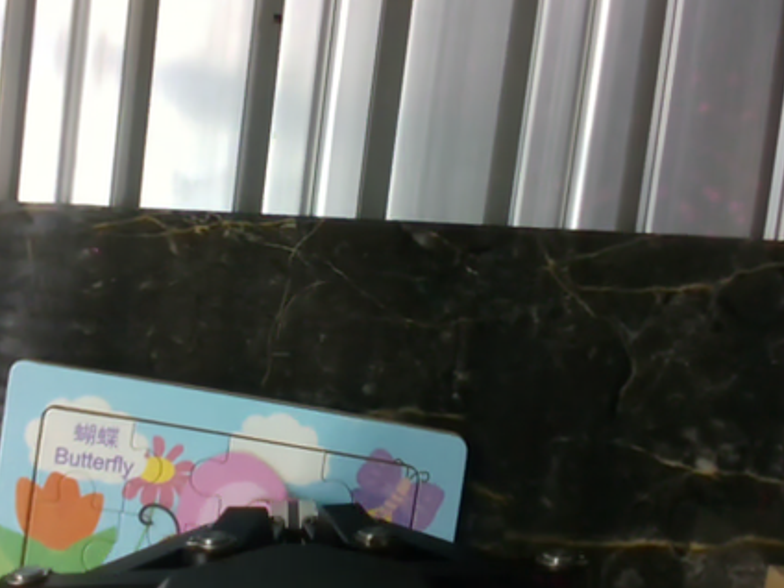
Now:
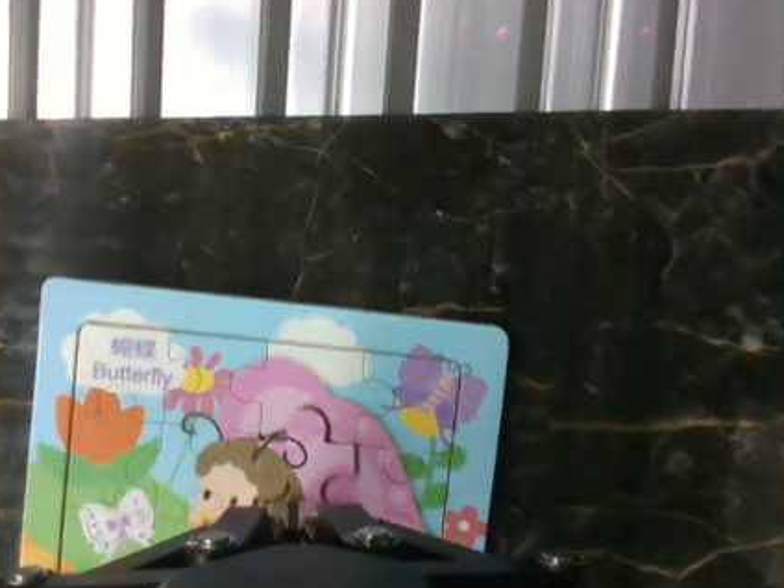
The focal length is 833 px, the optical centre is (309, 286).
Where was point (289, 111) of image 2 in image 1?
[265, 210]
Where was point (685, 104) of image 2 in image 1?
[649, 228]
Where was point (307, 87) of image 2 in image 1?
[284, 188]
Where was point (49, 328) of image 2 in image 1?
[14, 411]
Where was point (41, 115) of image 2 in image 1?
[22, 198]
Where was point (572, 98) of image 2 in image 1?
[539, 215]
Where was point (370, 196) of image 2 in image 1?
[339, 298]
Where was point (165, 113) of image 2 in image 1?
[144, 203]
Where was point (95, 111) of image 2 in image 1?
[75, 198]
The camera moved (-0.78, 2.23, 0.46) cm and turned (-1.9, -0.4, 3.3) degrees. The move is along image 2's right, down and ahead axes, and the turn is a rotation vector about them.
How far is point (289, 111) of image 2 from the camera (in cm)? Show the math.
In image 1: (265, 210)
Lens distortion: small
Without the rotation = (265, 210) rotated by (1.9, 0.4, -3.3) degrees = (266, 185)
Disparity in y = 185 - 111 = 74 px
Pixels from centre = 185 - 286 = -101 px
Depth = (focal length * move down - pixels from centre * move ahead) / disparity = (833 * 2.23 - (-101) * 0.46) / 74 = (1857.59 - (-46.46)) / 74 = 1904.05 / 74 = 25.7 cm
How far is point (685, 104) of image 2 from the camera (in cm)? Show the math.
In image 1: (649, 228)
Lens distortion: small
Without the rotation = (649, 228) rotated by (1.9, 0.4, -3.3) degrees = (652, 180)
Disparity in y = 180 - 104 = 76 px
Pixels from centre = 180 - 286 = -106 px
Depth = (focal length * move down - pixels from centre * move ahead) / disparity = (833 * 2.23 - (-106) * 0.46) / 76 = (1857.59 - (-48.76)) / 76 = 1906.35 / 76 = 25.1 cm
